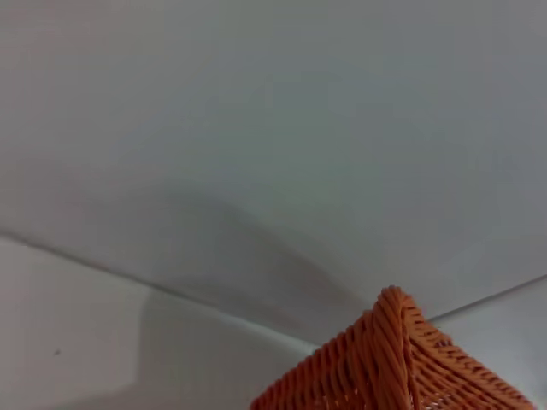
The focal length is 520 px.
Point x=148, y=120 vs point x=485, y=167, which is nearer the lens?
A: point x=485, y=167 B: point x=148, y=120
B: point x=148, y=120

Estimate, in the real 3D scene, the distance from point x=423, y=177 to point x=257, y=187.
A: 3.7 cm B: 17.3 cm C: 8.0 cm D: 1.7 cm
C: 8.0 cm

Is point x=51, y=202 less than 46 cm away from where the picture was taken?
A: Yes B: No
A: Yes

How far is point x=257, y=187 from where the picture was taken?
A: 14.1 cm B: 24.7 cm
B: 24.7 cm

